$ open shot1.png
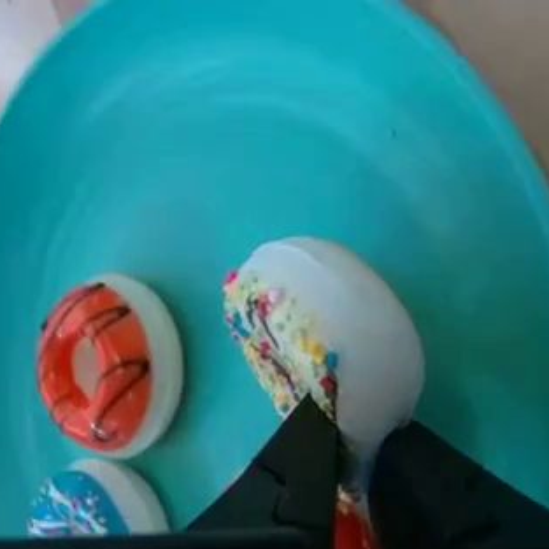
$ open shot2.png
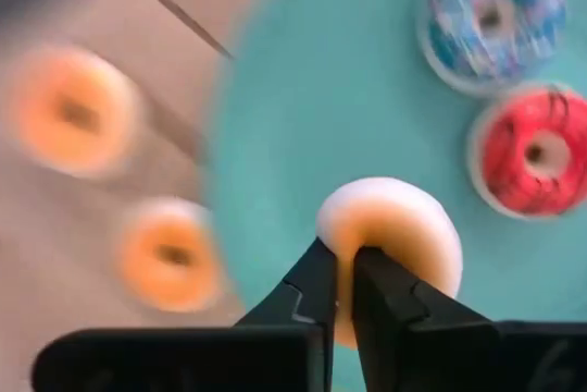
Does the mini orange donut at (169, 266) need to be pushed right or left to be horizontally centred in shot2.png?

right

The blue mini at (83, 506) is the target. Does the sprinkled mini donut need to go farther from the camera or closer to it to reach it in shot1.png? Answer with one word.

farther

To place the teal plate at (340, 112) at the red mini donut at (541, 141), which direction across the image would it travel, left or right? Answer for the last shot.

right

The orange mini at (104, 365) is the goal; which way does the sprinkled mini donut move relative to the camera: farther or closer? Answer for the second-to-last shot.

farther

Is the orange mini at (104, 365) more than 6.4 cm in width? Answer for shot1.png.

no

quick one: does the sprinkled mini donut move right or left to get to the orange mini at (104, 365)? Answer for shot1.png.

left

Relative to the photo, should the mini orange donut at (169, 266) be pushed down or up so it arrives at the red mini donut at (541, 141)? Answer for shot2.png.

up

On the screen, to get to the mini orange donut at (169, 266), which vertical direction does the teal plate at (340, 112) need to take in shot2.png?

down

